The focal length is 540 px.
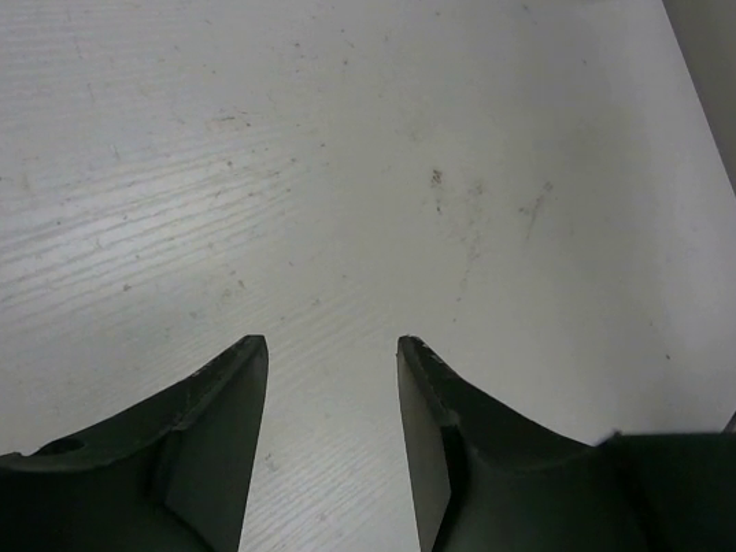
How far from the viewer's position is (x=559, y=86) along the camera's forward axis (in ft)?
1.254

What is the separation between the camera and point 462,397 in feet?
0.317

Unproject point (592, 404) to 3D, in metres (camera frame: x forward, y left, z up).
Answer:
(0.338, -0.141, -0.081)

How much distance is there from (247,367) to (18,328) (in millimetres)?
91

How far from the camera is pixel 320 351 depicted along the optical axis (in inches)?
9.06

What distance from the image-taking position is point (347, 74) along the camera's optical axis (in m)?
0.268

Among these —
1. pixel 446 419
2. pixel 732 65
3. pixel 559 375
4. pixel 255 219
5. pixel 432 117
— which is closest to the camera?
pixel 446 419

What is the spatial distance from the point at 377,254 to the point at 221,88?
102 mm

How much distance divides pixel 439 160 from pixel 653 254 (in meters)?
0.222

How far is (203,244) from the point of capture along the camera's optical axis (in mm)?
208

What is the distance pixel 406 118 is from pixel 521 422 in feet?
0.749

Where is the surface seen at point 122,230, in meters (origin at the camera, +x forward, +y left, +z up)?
(0.191, 0.090, 0.016)

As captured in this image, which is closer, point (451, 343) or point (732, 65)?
point (451, 343)

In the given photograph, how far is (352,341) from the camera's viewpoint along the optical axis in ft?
0.792

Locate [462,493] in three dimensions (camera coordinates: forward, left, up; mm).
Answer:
(71, -13, -29)

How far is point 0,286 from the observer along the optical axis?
165mm

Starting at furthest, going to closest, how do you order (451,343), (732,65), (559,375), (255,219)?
1. (732,65)
2. (559,375)
3. (451,343)
4. (255,219)

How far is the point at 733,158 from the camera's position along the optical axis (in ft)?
1.832

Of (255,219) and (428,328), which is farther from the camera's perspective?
(428,328)

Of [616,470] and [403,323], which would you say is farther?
[403,323]

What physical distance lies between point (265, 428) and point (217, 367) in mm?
103

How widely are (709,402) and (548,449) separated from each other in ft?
1.442

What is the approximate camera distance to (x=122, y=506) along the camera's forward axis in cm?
5.9
